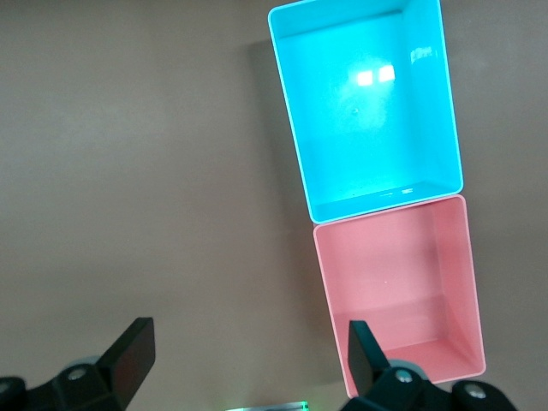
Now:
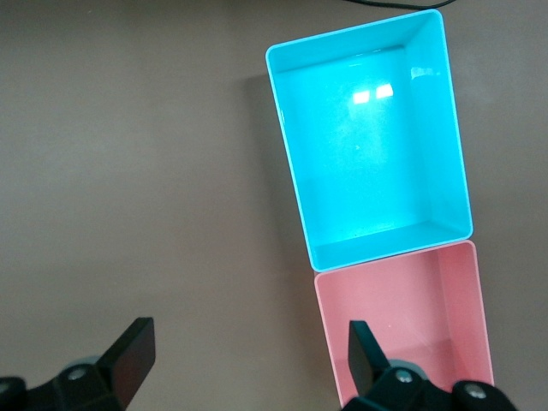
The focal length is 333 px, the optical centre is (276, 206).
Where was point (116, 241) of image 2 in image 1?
[129, 200]
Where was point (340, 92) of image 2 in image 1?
[340, 57]
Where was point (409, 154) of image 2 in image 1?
[406, 117]
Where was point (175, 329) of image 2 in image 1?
[185, 283]
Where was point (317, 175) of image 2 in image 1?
[317, 137]
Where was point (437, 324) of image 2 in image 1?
[431, 280]
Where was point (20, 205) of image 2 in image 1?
[40, 165]
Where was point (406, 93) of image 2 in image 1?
[403, 60]
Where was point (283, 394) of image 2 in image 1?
[285, 345]
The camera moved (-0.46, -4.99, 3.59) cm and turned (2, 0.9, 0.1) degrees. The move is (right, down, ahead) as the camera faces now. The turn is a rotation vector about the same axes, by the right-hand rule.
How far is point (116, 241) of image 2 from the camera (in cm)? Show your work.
Match in image 1: (129, 200)
Lens distortion: small
Without the rotation = (129, 200) rotated by (-2, -0.9, -0.1) degrees = (123, 212)
Disparity in y = 212 - 241 = -29 px
Pixels from centre = 212 - 206 = 6 px
Depth = (focal length * move down - pixels from centre * move ahead) / disparity = (333 * (-4.99) - 6 * 3.59) / (-29) = (-1661.67 - 21.54) / (-29) = -1683.21 / (-29) = 58.0 cm
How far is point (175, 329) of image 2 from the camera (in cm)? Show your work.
Match in image 1: (185, 283)
Lens distortion: small
Without the rotation = (185, 283) rotated by (-2, -0.9, -0.1) degrees = (179, 296)
Disparity in y = 296 - 329 = -33 px
Pixels from centre = 296 - 206 = 90 px
Depth = (focal length * move down - pixels from centre * move ahead) / disparity = (333 * (-4.99) - 90 * 3.59) / (-33) = (-1661.67 - 323.1) / (-33) = -1984.77 / (-33) = 60.1 cm
